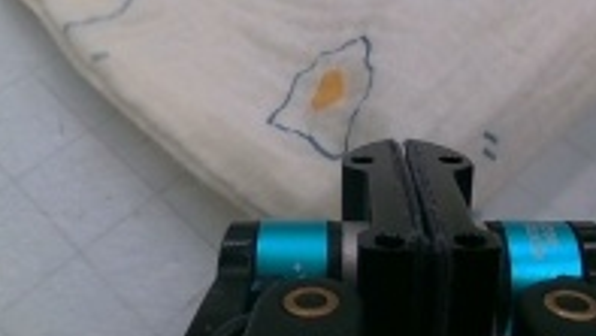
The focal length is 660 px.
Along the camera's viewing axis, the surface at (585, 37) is 16.7 centimeters out.
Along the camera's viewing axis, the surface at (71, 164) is 14.8 centimeters out.
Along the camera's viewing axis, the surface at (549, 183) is 14.7 centimeters out.
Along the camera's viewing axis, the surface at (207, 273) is 13.4 centimeters out.
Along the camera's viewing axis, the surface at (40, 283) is 13.2 centimeters out.
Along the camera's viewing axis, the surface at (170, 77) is 15.6 centimeters out.
